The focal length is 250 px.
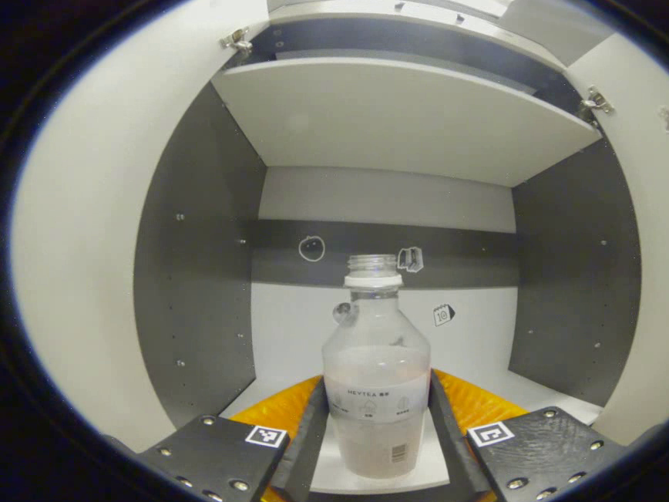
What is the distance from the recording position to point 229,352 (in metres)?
0.30

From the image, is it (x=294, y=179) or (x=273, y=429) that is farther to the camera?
(x=294, y=179)

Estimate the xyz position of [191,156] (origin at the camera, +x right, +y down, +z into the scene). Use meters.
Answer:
(-0.142, -0.102, 0.194)

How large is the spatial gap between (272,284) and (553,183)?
0.54 meters

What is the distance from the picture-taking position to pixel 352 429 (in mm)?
99

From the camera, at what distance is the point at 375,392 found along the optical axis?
0.312 ft

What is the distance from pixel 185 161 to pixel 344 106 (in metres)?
0.20

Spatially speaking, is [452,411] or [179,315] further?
[179,315]

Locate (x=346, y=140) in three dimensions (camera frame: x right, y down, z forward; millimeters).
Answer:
(13, -191, 343)

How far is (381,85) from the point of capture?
21.3 centimetres

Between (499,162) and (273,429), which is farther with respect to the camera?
(499,162)

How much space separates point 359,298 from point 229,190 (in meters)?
0.26

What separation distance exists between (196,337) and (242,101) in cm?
31.9

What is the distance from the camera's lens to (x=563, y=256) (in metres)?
0.27

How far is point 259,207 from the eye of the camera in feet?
1.40

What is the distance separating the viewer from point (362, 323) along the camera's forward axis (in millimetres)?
117

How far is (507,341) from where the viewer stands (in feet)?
1.26

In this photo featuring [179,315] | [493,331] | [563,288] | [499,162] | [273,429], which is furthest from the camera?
[493,331]

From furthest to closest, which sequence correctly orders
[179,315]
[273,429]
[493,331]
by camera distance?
[493,331] → [179,315] → [273,429]

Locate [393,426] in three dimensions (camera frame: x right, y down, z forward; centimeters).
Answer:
(2.6, 10.2, 9.4)

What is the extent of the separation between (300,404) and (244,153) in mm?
357

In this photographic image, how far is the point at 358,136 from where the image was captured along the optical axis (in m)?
0.33

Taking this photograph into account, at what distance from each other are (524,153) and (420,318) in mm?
374
